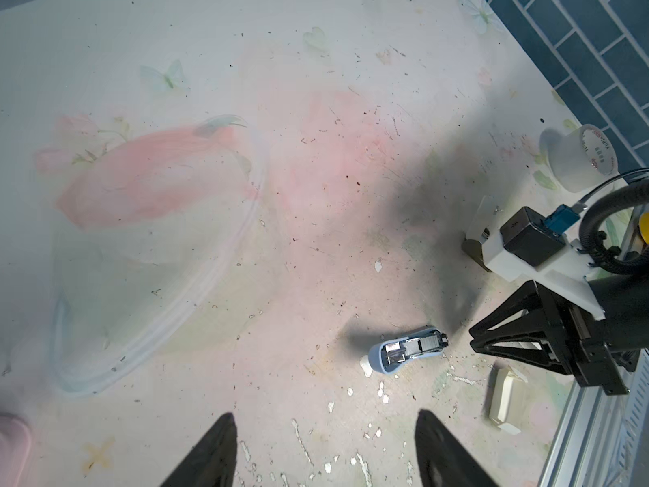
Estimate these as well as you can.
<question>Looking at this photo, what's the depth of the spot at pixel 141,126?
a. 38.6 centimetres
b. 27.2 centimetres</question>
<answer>b.</answer>
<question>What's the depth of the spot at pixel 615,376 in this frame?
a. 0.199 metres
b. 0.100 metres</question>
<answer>a.</answer>
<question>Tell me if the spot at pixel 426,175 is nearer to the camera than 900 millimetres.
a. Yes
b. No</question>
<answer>a.</answer>
